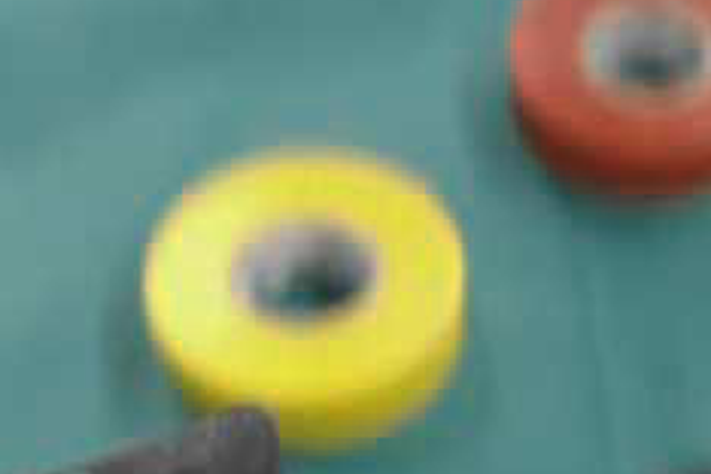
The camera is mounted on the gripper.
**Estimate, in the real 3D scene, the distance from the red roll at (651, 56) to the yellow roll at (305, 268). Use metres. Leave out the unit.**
0.114

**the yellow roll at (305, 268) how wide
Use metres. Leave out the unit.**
0.075

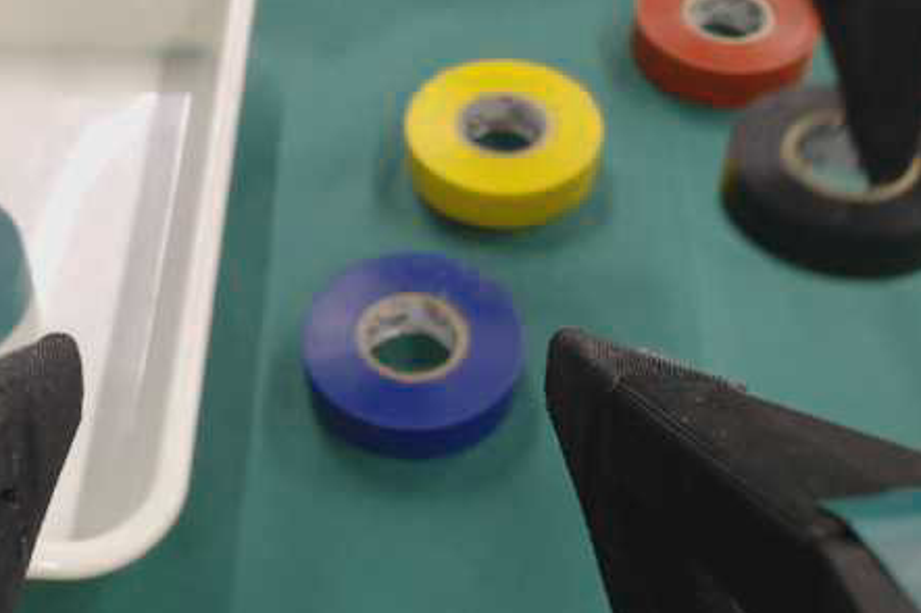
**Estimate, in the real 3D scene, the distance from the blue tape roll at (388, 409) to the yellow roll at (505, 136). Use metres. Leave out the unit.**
0.151

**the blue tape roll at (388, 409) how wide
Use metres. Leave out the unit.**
0.073

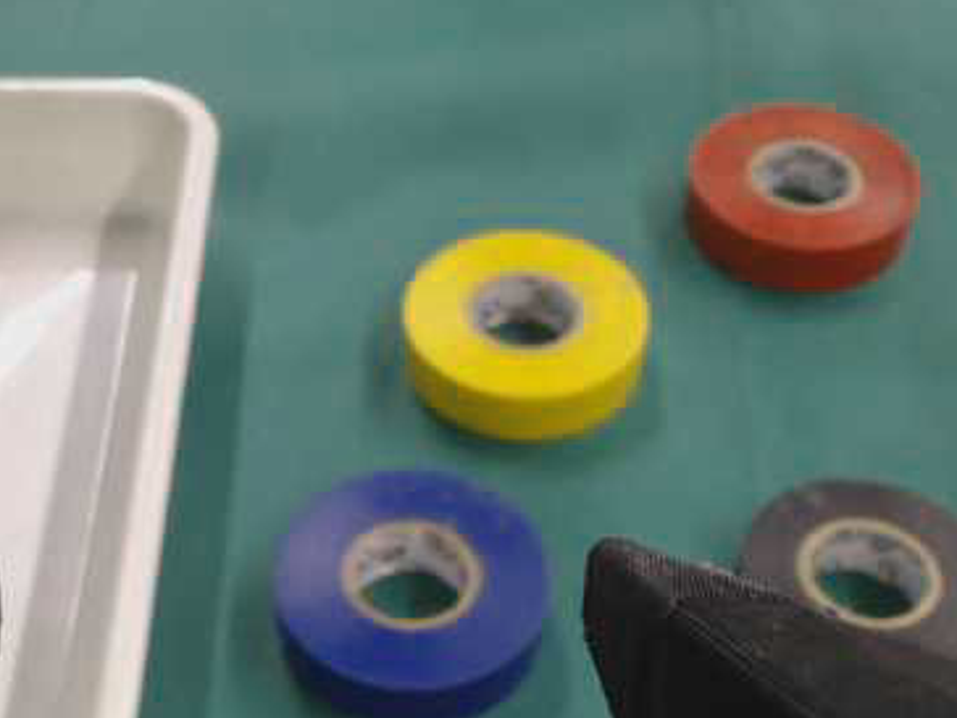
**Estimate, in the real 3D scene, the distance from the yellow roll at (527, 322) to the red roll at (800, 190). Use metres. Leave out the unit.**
0.110

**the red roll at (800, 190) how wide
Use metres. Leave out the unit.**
0.073

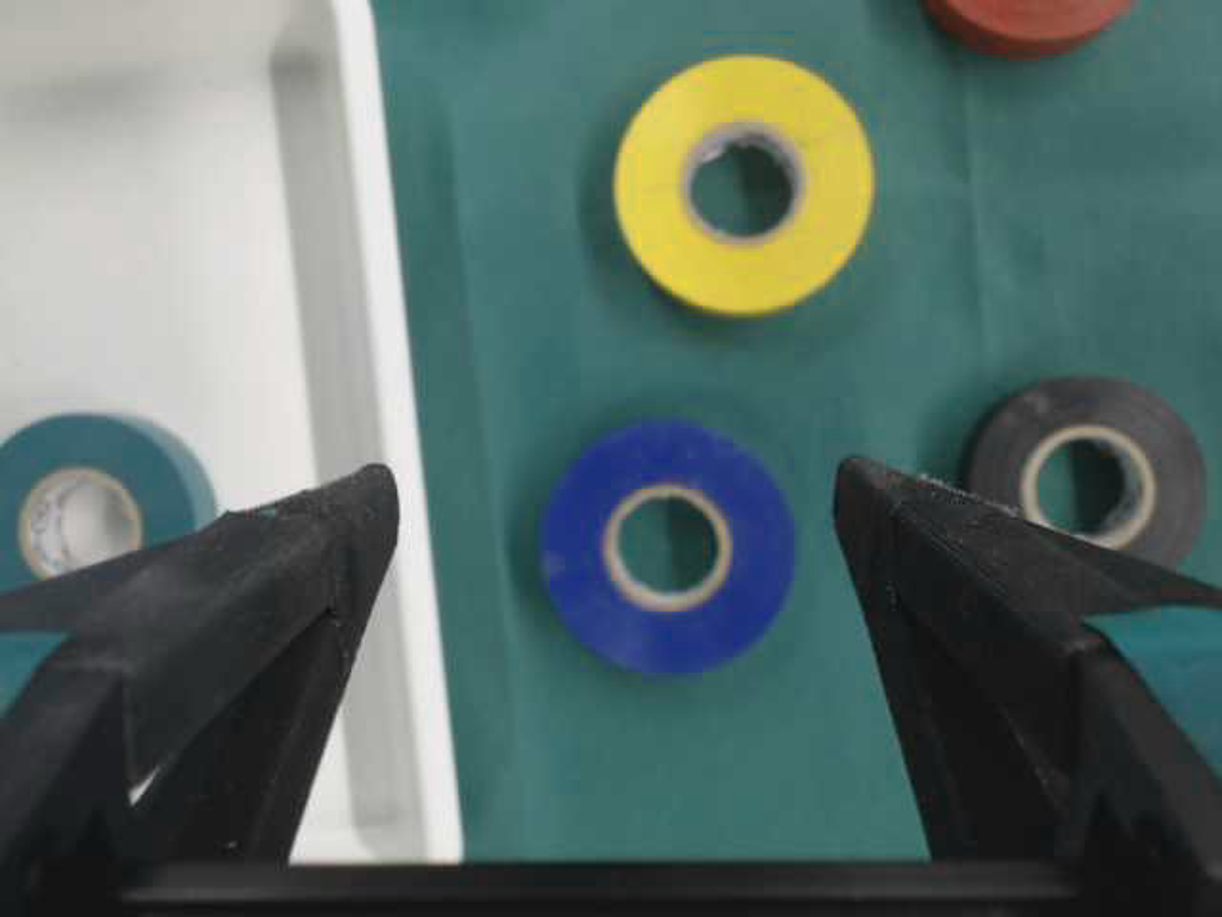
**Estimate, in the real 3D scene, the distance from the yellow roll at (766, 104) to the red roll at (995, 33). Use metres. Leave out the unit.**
0.069

